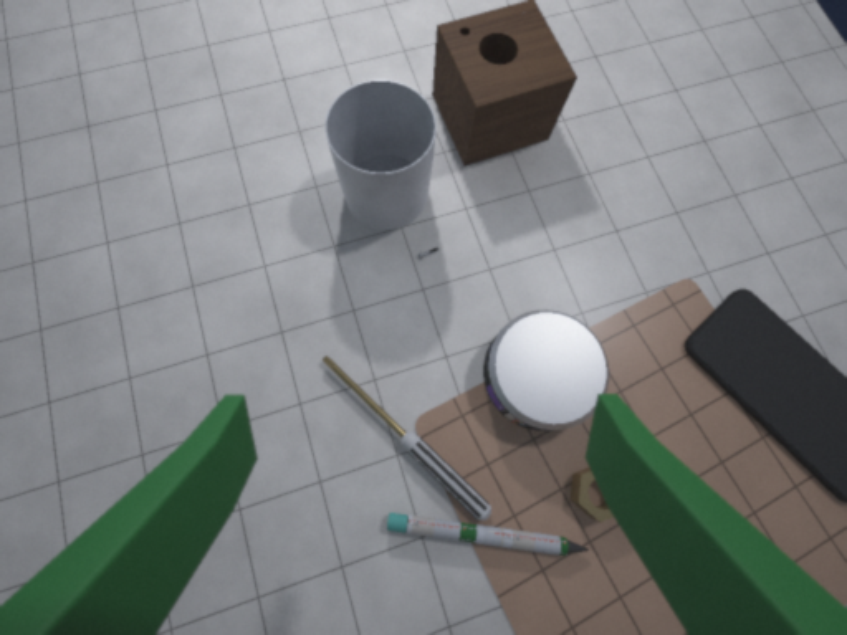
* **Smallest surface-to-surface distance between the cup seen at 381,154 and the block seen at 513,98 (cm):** 3.5 centimeters
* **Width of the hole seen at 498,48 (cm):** 3.0 centimeters
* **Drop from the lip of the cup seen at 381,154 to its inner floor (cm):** 8.2 centimeters
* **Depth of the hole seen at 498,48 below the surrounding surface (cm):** 2.4 centimeters
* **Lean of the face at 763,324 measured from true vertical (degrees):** 90°
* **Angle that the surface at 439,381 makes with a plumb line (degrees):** 90°
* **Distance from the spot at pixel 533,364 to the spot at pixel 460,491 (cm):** 10.1 centimeters
